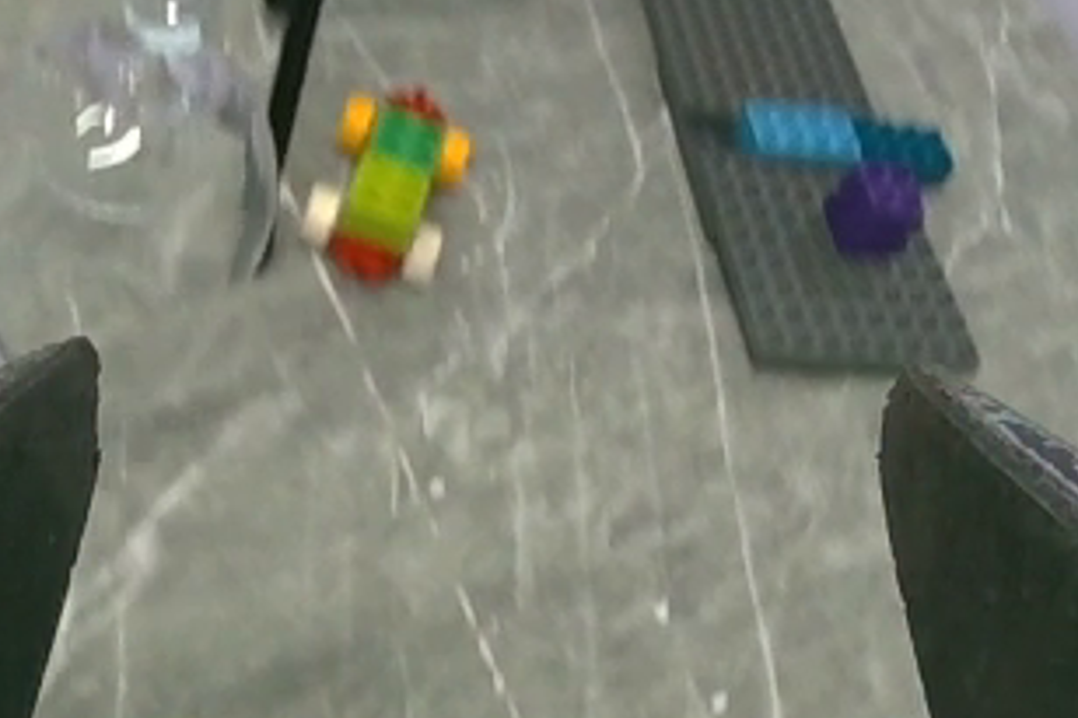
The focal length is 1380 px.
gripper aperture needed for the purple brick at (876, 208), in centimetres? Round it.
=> roughly 5 cm
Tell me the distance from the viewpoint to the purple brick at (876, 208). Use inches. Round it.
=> Around 27 in.
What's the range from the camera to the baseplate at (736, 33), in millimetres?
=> Maybe 809 mm.
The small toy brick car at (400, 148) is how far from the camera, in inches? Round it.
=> The small toy brick car at (400, 148) sits about 24 in away.
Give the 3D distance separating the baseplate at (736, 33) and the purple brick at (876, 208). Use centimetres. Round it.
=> My estimate is 17 cm.
